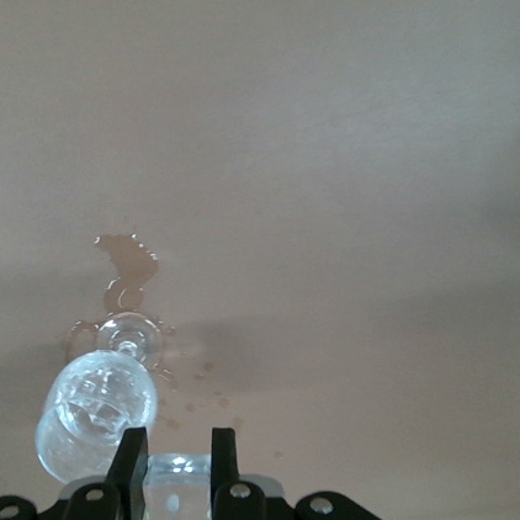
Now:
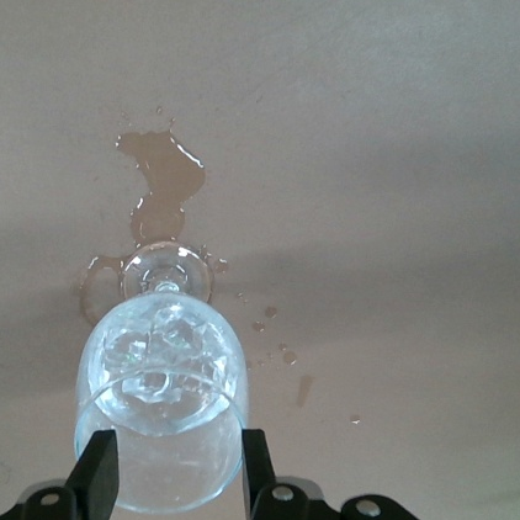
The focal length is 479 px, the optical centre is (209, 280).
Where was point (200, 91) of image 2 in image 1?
[155, 208]
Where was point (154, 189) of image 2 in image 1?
[121, 274]
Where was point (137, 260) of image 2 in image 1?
[108, 325]
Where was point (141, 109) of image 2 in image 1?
[113, 219]
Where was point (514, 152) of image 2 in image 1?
[389, 252]
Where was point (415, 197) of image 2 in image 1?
[316, 284]
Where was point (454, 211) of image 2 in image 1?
[346, 295]
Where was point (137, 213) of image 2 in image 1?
[108, 291]
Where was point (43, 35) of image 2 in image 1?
[48, 169]
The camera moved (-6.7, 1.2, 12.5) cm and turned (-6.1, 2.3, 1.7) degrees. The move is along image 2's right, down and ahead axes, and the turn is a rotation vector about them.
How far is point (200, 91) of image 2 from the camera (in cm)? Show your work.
Same point in image 1: (155, 208)
Lens distortion: small
Corrected for the turn = (155, 208) rotated by (6.1, -2.3, -1.7) degrees = (131, 156)
Shift in x = 131 − 200 = -69 px
Pixels from centre = 131 − 209 = -78 px
Depth = (focal length × move right − pixels from centre × move ahead) / shift = (479 × (-6.7) − (-78) × 12.5) / (-69) = (-3209.3 − (-975)) / (-69) = -2234.3 / (-69) = 32.4 cm
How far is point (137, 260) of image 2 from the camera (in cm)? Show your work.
Same point in image 1: (108, 325)
Lens distortion: small
Corrected for the turn = (108, 325) rotated by (6.1, -2.3, -1.7) degrees = (89, 277)
Shift in x = 89 − 137 = -48 px
Pixels from centre = 89 − 209 = -120 px
Depth = (focal length × move right − pixels from centre × move ahead) / shift = (479 × (-6.7) − (-120) × 12.5) / (-48) = (-3209.3 − (-1500)) / (-48) = -1709.3 / (-48) = 35.6 cm
